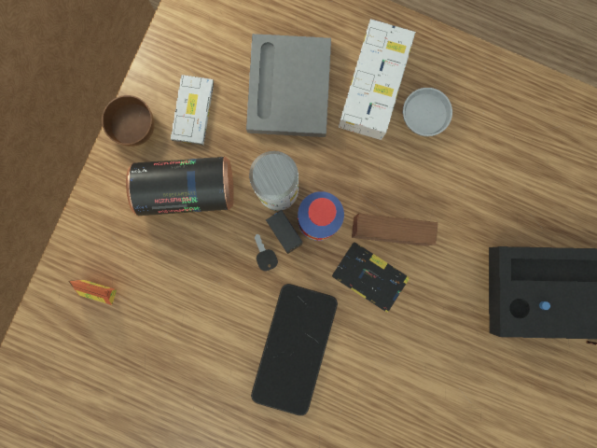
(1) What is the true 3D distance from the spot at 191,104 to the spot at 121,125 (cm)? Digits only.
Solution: 10
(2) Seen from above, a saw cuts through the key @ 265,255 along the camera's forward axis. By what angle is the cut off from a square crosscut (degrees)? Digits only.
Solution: 68
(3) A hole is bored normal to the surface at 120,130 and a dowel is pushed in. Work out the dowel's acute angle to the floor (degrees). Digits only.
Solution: 90
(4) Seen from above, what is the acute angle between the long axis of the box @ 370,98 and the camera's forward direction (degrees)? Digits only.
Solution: 18
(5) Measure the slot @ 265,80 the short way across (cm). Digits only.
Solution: 2
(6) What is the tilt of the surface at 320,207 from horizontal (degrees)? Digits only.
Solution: 0
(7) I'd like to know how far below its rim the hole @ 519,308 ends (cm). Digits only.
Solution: 1
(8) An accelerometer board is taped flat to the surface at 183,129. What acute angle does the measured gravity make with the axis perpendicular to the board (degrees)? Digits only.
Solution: 0
